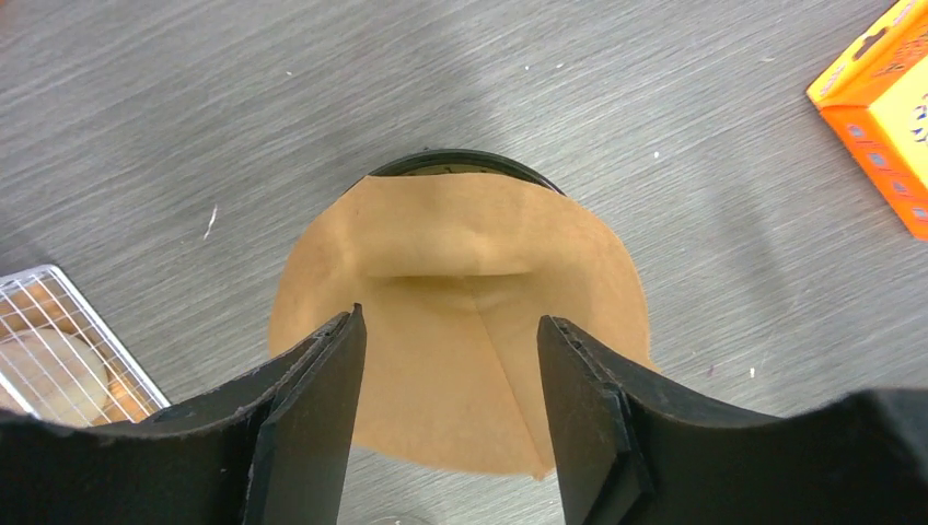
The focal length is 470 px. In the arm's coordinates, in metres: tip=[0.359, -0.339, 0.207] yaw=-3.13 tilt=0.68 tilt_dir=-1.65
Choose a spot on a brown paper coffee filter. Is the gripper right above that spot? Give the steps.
Brown paper coffee filter: at (465, 254)
Where the gripper would land: (448, 291)
Offset right in the image ≈ 0.005 m
Offset up in the image ≈ 0.018 m
Image right, in the arm's axes = (cos(yaw), sin(yaw)) = (cos(-3.13), sin(-3.13)) = (-1.000, -0.012)
Image up, in the arm's axes = (-sin(yaw), cos(yaw)) = (0.012, -1.000)
Move = offset right × image right + offset up × image up = 0.005 × (-1.000, -0.012) + 0.018 × (0.012, -1.000) = (-0.005, -0.018) m
Goal = tip + move = (0.359, -0.339) + (-0.005, -0.018) = (0.354, -0.357) m
Distance to move = √((-0.005)² + (-0.018)²) = 0.019 m
Lined up (within 0.02 m)? 0.019 < 0.02, so yes
